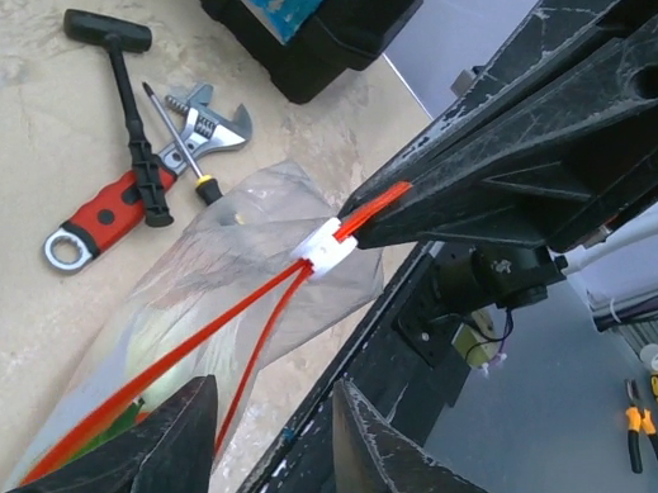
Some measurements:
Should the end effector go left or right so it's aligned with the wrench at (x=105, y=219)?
Left.
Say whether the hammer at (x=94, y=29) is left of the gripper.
Yes.
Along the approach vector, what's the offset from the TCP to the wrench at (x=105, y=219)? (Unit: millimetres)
245 millimetres.
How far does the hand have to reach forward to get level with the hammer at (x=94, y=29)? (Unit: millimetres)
395 millimetres.
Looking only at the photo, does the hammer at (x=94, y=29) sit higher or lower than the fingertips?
Higher.
